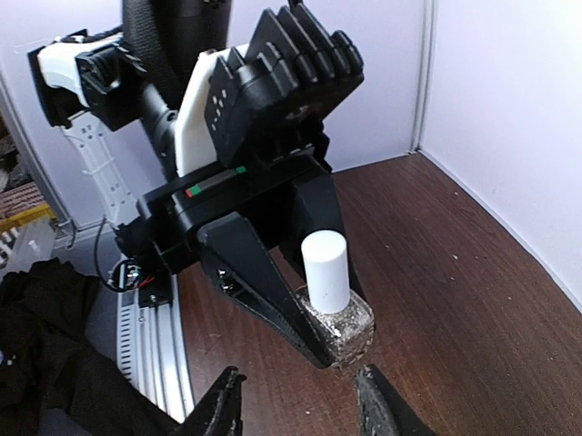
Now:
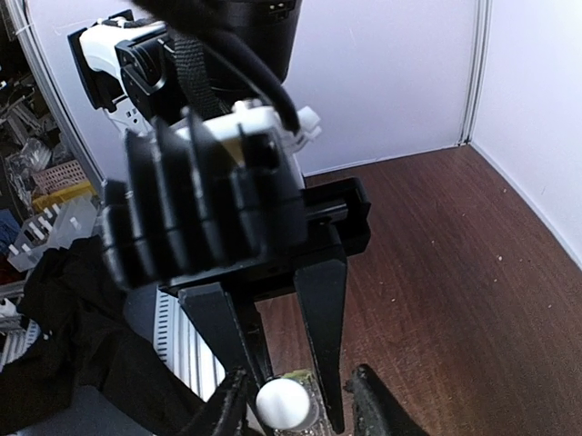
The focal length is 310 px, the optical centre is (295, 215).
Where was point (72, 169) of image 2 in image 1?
[29, 192]
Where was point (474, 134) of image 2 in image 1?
[424, 142]
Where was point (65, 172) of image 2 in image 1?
[22, 194]
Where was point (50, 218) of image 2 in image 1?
[9, 242]
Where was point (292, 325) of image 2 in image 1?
[253, 336]
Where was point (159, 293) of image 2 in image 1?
[120, 312]
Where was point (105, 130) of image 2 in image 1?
[61, 149]
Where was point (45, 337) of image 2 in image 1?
[9, 362]
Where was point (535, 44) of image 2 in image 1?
[479, 50]
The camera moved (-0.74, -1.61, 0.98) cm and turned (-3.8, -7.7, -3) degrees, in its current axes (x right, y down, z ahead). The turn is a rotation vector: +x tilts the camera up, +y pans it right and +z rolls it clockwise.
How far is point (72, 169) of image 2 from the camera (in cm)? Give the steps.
In image 1: (29, 192)
Lens distortion: too large to triangulate
Depth ≈ 70.4 cm
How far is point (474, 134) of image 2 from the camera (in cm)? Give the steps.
In image 1: (424, 142)
Lens distortion: too large to triangulate
Depth ≈ 77.3 cm
